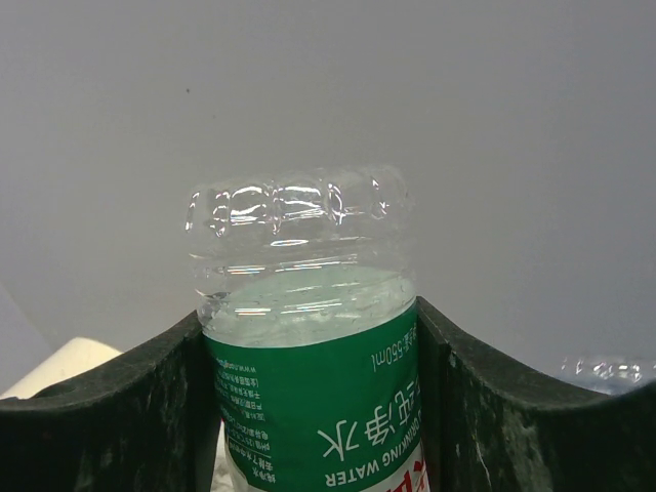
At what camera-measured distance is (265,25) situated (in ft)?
1.210

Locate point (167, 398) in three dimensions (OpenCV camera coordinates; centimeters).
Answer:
(-3.1, 2.9, 8.6)

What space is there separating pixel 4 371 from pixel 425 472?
35.82 inches

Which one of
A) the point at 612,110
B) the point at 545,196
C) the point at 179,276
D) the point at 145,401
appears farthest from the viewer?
the point at 179,276

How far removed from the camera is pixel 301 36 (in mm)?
363

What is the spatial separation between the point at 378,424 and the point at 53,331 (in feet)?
2.765

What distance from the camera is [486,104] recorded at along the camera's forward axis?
340 millimetres

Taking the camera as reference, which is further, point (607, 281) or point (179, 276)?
point (179, 276)

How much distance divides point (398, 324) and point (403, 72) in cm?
29.6

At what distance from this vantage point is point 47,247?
639mm

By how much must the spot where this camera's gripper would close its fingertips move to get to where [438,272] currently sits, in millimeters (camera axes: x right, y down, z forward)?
(113, 7, 290)

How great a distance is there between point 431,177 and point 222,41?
21.5cm

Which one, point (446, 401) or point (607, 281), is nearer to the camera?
point (446, 401)

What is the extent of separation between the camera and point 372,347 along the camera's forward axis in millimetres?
96

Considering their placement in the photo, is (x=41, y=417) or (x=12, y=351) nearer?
(x=41, y=417)

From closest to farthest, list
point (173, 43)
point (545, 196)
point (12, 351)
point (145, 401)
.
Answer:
point (145, 401) < point (545, 196) < point (173, 43) < point (12, 351)

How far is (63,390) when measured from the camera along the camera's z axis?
77mm

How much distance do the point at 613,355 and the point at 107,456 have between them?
1.575 ft

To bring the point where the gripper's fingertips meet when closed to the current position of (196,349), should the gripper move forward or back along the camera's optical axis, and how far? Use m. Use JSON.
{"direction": "back", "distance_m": 0.044}

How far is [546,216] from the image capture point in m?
0.368

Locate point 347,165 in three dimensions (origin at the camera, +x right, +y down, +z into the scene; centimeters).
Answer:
(1.8, -7.3, 40.7)

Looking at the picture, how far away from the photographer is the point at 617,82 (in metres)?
0.304

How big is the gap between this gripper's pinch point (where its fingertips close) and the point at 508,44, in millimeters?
270

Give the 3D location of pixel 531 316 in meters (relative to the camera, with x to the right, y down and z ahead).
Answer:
(0.200, 0.069, 0.430)

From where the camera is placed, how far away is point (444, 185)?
1.265ft

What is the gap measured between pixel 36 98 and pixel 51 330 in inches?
18.10

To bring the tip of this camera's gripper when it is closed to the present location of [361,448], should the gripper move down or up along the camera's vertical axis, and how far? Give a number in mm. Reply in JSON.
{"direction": "down", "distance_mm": 25}
